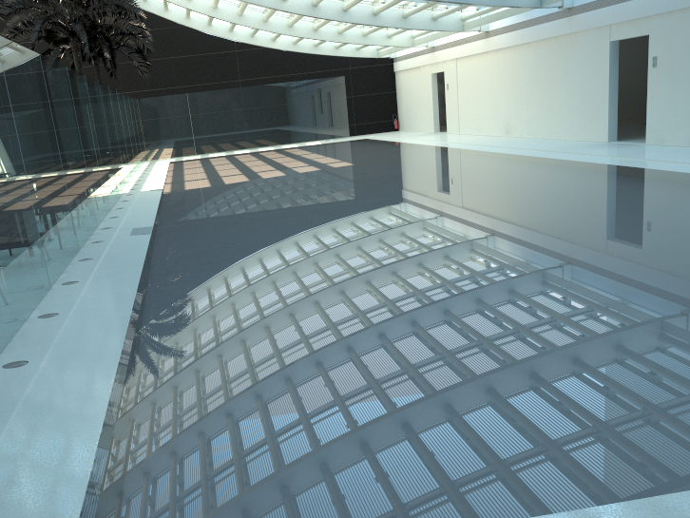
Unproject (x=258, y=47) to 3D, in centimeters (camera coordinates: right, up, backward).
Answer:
(-396, 937, -3956)

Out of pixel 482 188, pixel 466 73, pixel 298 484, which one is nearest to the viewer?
pixel 298 484

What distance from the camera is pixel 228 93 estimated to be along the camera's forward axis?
126ft

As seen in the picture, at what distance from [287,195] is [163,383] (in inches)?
470

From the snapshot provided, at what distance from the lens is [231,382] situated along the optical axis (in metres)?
5.45

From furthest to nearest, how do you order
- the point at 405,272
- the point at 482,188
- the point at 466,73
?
the point at 466,73 → the point at 482,188 → the point at 405,272

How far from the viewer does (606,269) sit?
303 inches

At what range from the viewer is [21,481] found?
4.08m

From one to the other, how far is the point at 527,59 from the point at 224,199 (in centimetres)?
1188

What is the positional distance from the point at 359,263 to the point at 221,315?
7.26 ft

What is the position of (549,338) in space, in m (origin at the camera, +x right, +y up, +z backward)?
(1.41, -0.55, -5.75)

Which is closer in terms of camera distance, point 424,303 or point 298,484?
point 298,484

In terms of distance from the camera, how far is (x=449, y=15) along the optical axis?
92.3ft

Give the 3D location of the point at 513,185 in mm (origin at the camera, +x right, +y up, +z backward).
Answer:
(2890, 1212, -14837)

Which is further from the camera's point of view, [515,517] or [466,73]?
[466,73]

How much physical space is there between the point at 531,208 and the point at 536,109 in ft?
46.6

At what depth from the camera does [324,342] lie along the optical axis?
20.3ft

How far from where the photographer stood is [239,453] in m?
4.23

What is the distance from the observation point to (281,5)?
2713 centimetres

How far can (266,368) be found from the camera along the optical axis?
570cm

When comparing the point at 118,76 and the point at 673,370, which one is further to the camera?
the point at 118,76

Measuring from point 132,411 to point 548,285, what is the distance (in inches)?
153

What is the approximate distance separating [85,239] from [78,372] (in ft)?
24.0
